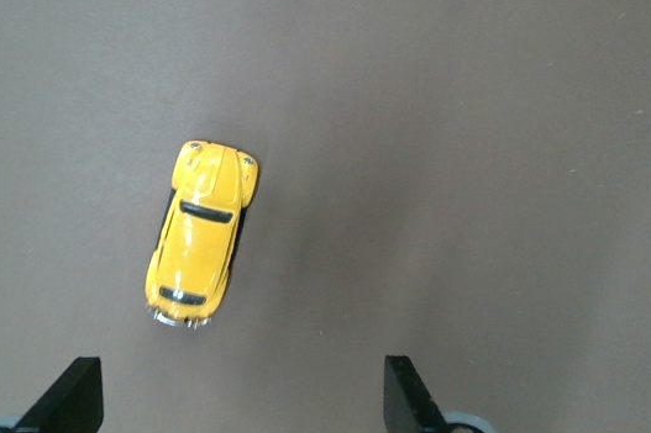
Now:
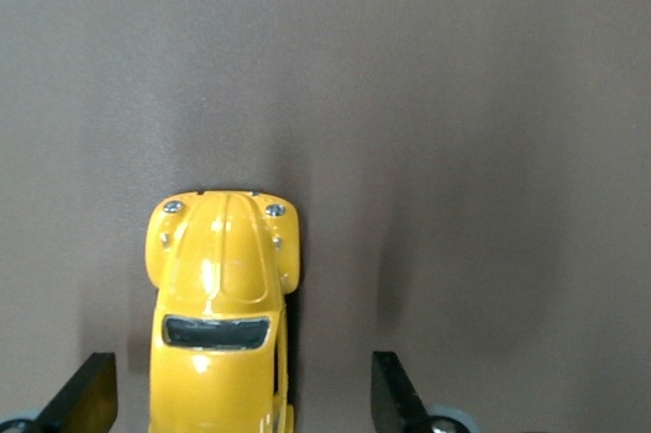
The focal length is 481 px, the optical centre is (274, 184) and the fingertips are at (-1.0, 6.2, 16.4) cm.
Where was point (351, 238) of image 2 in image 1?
[282, 187]
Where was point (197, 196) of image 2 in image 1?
[207, 144]
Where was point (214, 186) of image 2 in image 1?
[215, 141]
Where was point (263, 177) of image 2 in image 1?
[243, 142]
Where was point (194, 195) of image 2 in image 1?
[206, 143]
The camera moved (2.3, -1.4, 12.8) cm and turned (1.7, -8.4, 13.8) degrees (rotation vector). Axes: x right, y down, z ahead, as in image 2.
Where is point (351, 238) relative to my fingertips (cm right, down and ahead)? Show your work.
In image 1: (282, 187)
Lens distortion: small
With the camera's turn undone = (282, 187) rotated by (-1.7, 8.4, -13.8) degrees = (355, 191)
Parallax in y = 191 - 238 = -47 px
Pixels from centre = 191 - 184 = 7 px
Depth = (focal length · move down - pixels from centre · move ahead) / parallax = (481 · (-1.4) - 7 · 12.8) / (-47) = (-673.4 - 89.6) / (-47) = -763 / (-47) = 16.2 cm
Right of the camera = (x - centre x) · depth / focal length = (351 - 274) · 16.2 / 481 = 2.6 cm
Down from the camera = (y - centre y) · depth / focal length = (238 - 184) · 16.2 / 481 = 1.8 cm
From the fingertips = (right, down, depth) - fingertips = (2.6, 1.8, 16.2) - (-1.0, 6.2, 16.4) = (3.6, -4.4, -0.2) cm
Between the fingers? no
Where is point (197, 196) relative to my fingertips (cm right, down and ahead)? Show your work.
In image 1: (207, 144)
Lens distortion: small
With the camera's turn undone = (207, 144) rotated by (-1.7, 8.4, -13.8) degrees = (272, 167)
Parallax in x = 272 - 197 = 75 px
Pixels from centre = 272 - 274 = -2 px
Depth = (focal length · move right - pixels from centre · move ahead) / parallax = (481 · 2.3 - (-2) · 12.8) / 75 = (1106.3 - (-25.6)) / 75 = 1131.9 / 75 = 15.1 cm
Right of the camera = (x - centre x) · depth / focal length = (197 - 274) · 15.1 / 481 = -2.4 cm
Down from the camera = (y - centre y) · depth / focal length = (196 - 184) · 15.1 / 481 = 0.4 cm
From the fingertips = (right, down, depth) - fingertips = (-2.4, 0.4, 15.1) - (-1.0, 6.2, 16.4) = (-1.4, -5.8, -1.3) cm
Between the fingers? no
